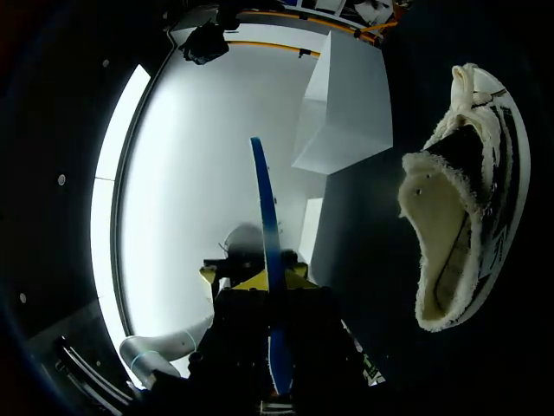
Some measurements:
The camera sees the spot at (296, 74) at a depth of 56 in.
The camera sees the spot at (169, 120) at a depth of 56 in.
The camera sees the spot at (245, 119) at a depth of 57 in.
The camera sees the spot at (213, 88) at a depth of 56 in.
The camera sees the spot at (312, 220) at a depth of 52 in.
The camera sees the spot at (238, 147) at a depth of 58 in.
